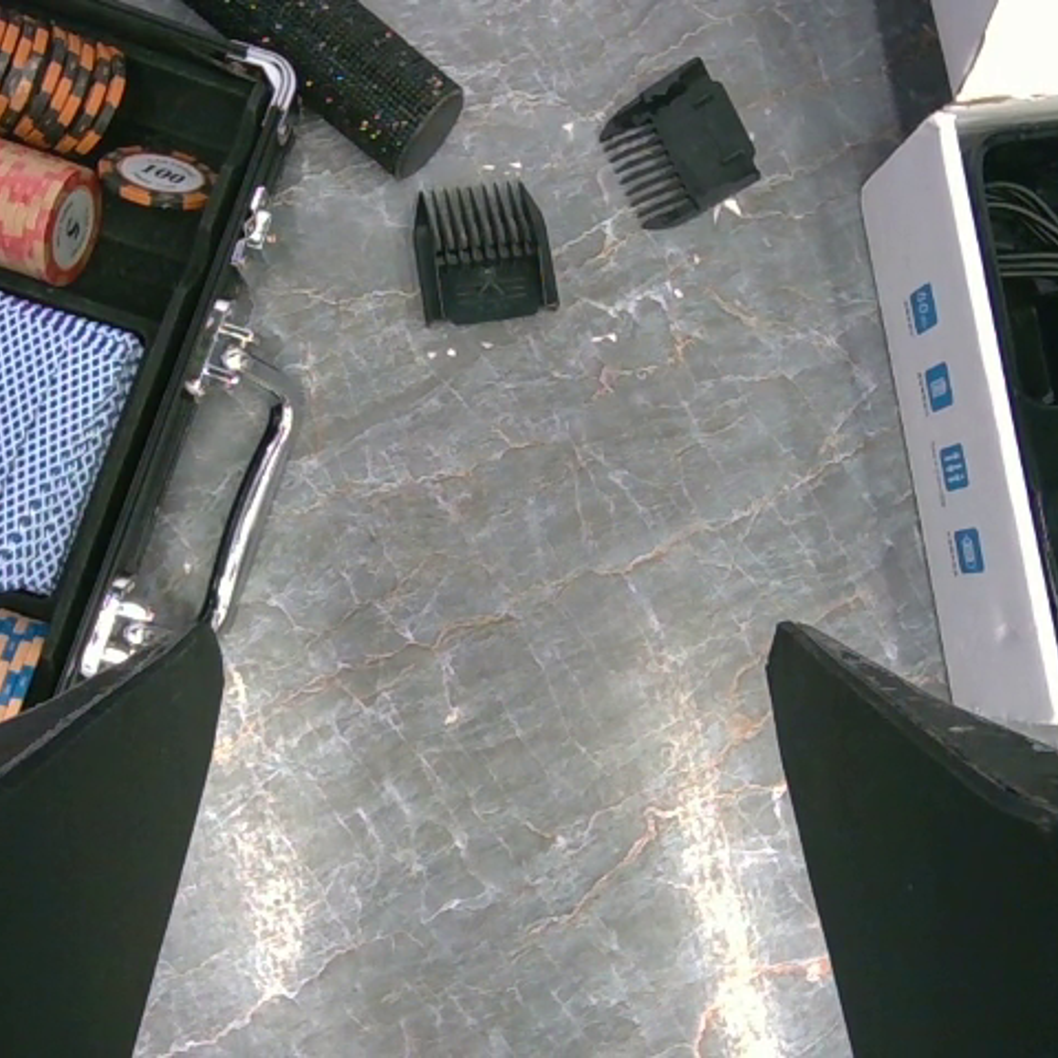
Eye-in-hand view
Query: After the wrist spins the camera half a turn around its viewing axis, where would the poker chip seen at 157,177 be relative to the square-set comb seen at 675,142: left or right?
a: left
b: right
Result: b
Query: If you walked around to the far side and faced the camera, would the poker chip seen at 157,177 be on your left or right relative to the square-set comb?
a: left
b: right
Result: b
